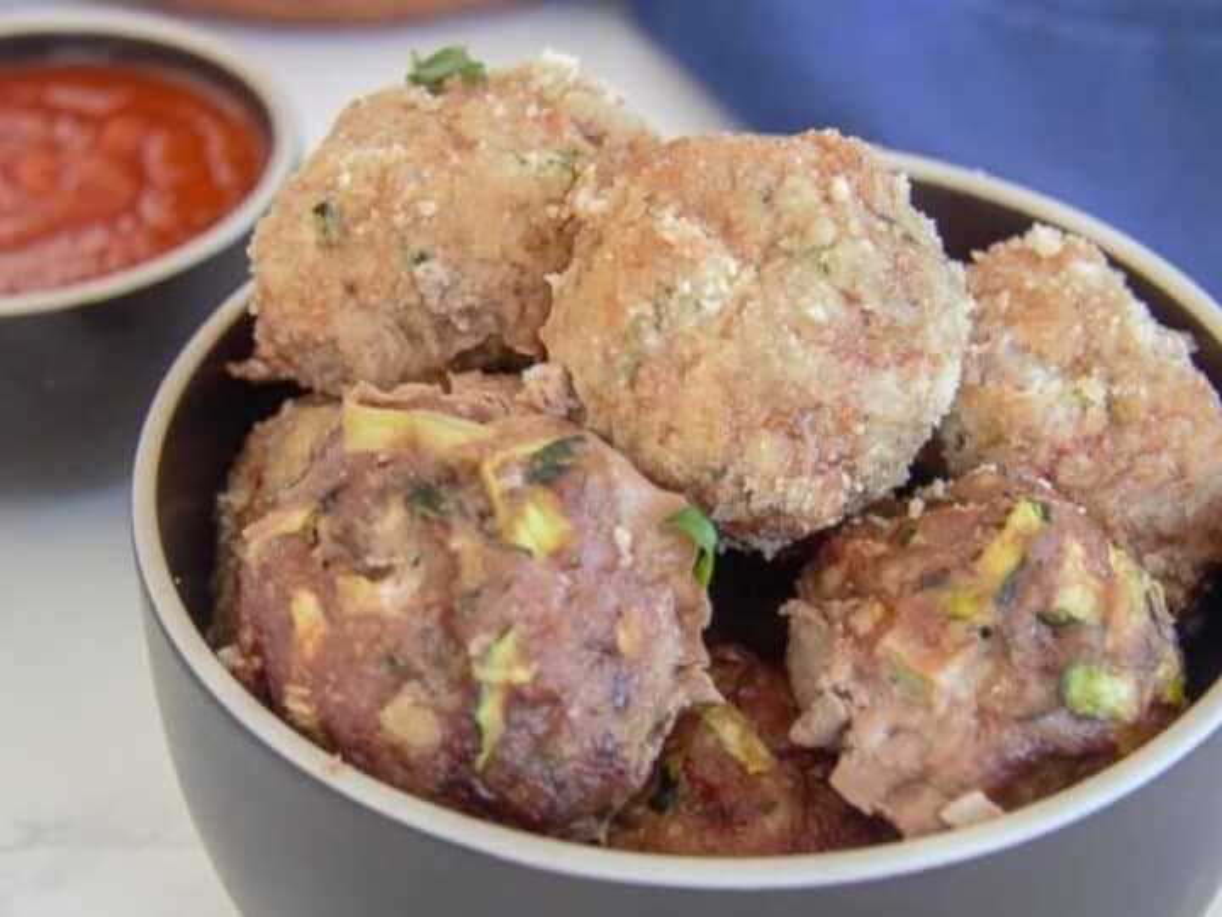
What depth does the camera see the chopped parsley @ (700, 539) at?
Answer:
0.267 meters
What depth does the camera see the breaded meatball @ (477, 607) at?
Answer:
0.262 meters
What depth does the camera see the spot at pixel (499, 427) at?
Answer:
0.273 meters
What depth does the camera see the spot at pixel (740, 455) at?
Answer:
0.274 meters
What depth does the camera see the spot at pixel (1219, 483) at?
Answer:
0.298 meters
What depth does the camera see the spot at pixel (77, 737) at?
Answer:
0.345 meters
